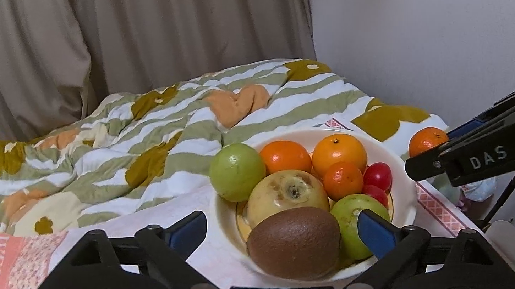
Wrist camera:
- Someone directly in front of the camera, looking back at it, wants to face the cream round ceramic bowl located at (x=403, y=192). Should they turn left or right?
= left
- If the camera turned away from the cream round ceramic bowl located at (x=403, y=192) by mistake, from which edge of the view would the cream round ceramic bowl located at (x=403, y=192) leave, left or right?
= right
